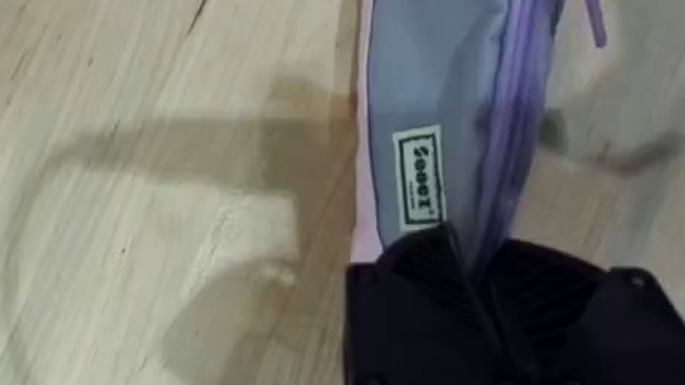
- Estimate how far the spot at pixel [427, 315] lies from the spot at pixel [397, 211] in the physical scene. Give it in centimetres.
= 8.4
- Which has more distance from the camera: the spot at pixel [540, 220] or the spot at pixel [533, 100]?
= spot at pixel [540, 220]
- Tell me how far it is between the spot at pixel [514, 382] and the spot at pixel [624, 70]. Give it in centimetres.
= 23.6
- Along the viewing direction, how far away is the spot at pixel [293, 20] in centimetres?
= 26.6
- Which is closer: the spot at pixel [397, 211], the spot at pixel [624, 70]?
= spot at pixel [397, 211]
